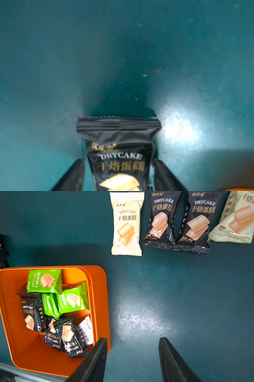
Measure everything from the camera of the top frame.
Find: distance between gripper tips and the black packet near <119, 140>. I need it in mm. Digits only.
37
